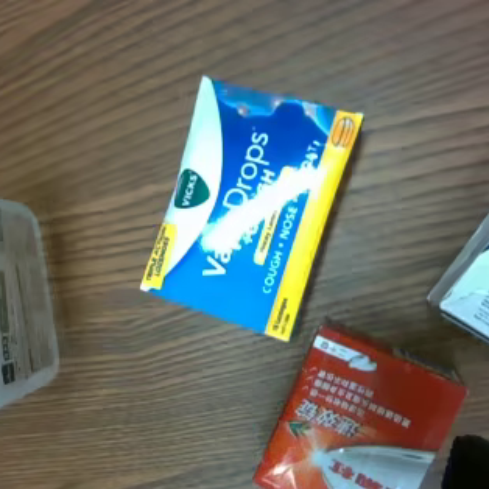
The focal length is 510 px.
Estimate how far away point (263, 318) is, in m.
0.247
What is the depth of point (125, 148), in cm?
29.5
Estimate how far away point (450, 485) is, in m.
0.092
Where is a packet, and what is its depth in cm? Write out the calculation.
Pixel: (366, 419)
Endpoints: (287, 402), (427, 465)
Size in pixels = sqrt((427 - 287)^2 + (465 - 402)^2) = 154 px
True size: about 6.8 cm
Distance from the camera = focal length * true size / size in pixels = 510 * 6.8 / 154 = 22.5 cm
